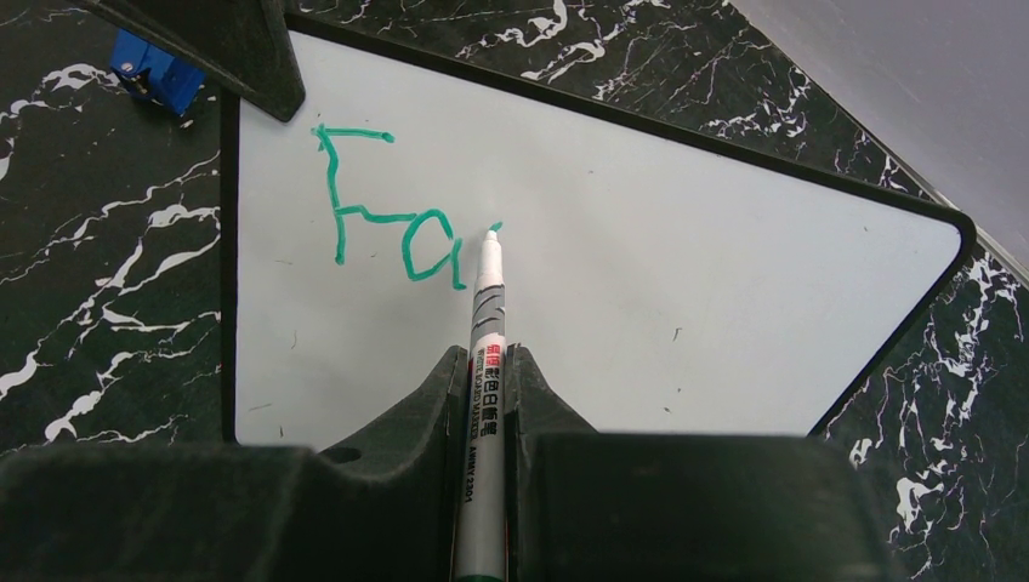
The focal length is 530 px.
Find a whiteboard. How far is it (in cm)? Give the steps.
Position in the image: (716, 279)
Edge pixels: (236, 238), (972, 238)
Apparent size = 972 - 236 = 736 px
Real size ≈ 30.0 cm
Distance from the camera = focal length * real size / apparent size = 530 * 30.0 / 736 = 21.6 cm
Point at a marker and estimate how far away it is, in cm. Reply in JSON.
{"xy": [481, 554], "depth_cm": 9.7}
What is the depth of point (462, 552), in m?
0.097
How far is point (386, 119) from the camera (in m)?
0.179
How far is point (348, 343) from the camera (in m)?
0.228
